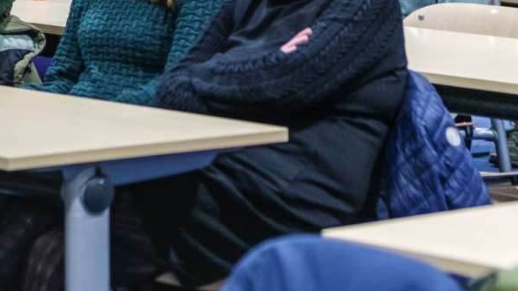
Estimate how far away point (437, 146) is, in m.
4.92
